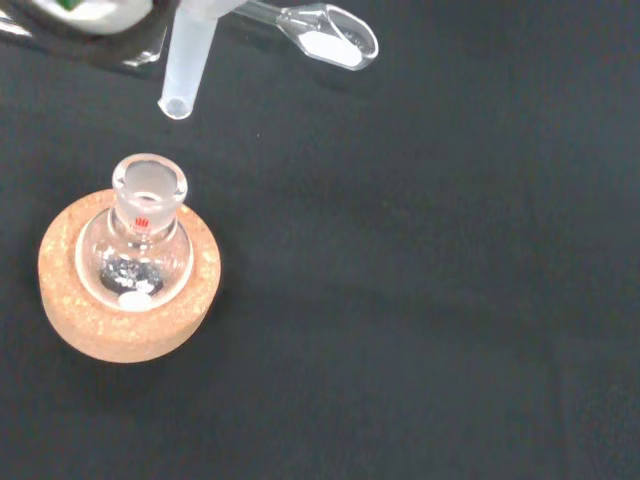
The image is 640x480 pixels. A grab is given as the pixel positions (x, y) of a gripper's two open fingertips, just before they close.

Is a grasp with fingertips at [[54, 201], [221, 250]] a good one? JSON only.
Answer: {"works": true}

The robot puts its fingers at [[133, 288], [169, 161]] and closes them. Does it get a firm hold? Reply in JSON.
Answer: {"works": false, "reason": "blocked"}

